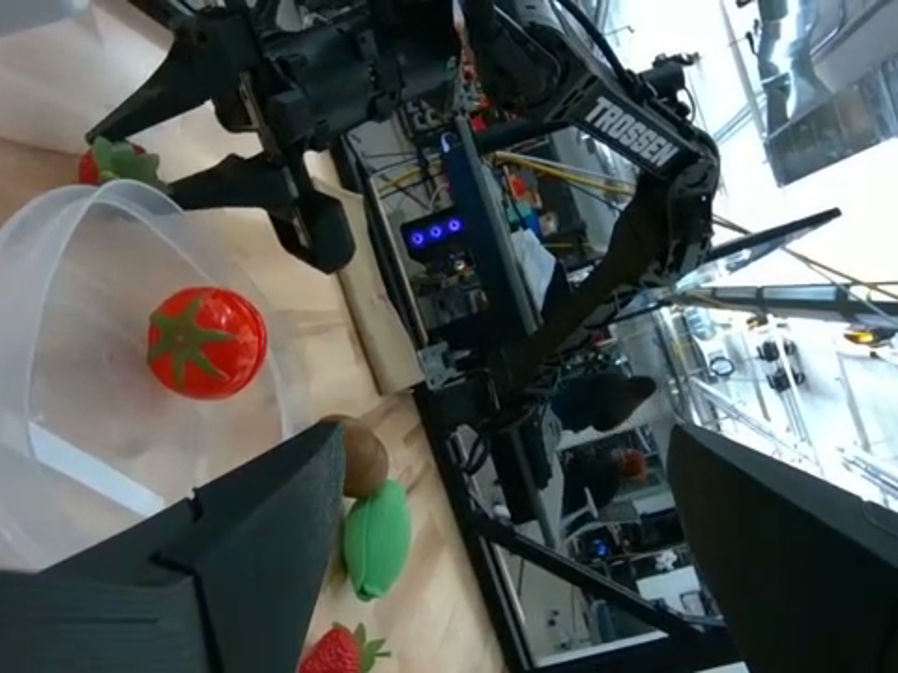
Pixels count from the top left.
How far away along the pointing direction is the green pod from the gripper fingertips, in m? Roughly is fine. 0.22 m
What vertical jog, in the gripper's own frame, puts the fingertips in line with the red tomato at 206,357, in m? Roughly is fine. down: 0.04 m
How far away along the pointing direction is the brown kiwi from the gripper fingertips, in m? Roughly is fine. 0.25 m
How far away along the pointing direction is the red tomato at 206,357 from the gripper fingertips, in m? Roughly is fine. 0.14 m
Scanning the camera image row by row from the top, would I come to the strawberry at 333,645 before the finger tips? no
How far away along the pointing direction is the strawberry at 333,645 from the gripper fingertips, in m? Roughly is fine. 0.15 m
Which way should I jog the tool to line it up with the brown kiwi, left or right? left
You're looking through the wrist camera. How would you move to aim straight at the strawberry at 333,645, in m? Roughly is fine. left: 0.08 m, down: 0.21 m
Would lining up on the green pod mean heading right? no
